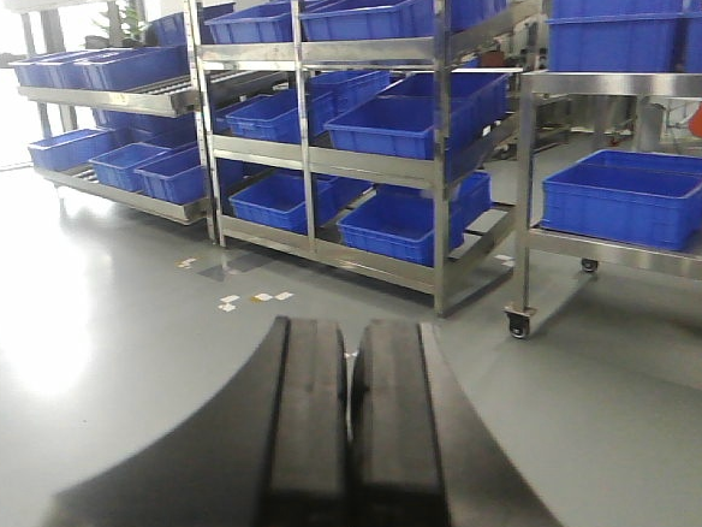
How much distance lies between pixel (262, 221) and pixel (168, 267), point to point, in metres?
Roughly 0.471 metres
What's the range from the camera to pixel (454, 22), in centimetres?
Roughly 190.9 centimetres
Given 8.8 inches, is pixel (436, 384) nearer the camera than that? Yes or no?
Yes
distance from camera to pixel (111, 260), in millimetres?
Roughly 2750 millimetres
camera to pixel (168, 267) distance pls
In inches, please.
Roughly 104.6 inches
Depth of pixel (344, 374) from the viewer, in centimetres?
Roughly 9.7 centimetres
